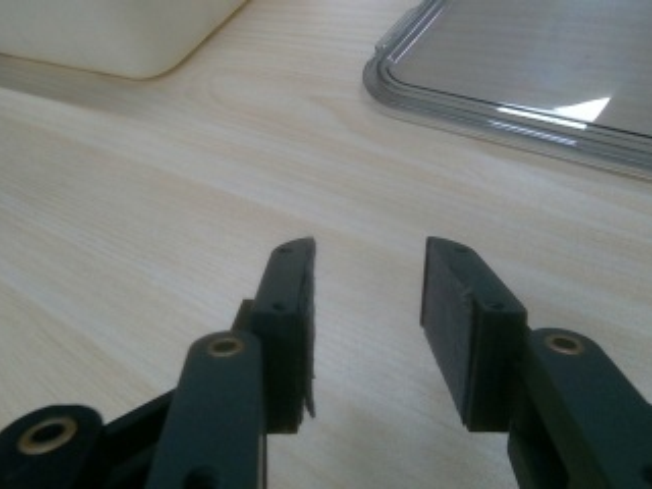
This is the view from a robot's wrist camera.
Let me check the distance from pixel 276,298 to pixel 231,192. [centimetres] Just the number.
12.9
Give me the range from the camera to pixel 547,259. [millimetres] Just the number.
146
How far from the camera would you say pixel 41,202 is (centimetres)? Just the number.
22.2
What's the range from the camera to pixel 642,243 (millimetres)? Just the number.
142
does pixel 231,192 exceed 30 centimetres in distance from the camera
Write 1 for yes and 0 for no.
0
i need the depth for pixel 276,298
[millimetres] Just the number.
78
